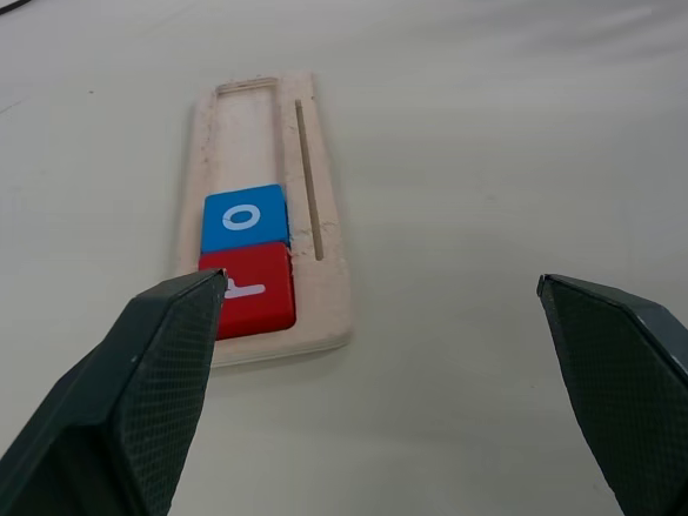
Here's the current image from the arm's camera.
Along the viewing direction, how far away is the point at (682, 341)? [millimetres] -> ~67 mm
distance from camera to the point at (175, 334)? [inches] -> ~2.9 in
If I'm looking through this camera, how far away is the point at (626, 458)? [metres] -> ~0.072 m
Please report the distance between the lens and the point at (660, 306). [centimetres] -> ~7.4 cm
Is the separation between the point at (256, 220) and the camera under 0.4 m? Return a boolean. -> true
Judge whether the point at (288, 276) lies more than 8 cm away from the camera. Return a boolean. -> true
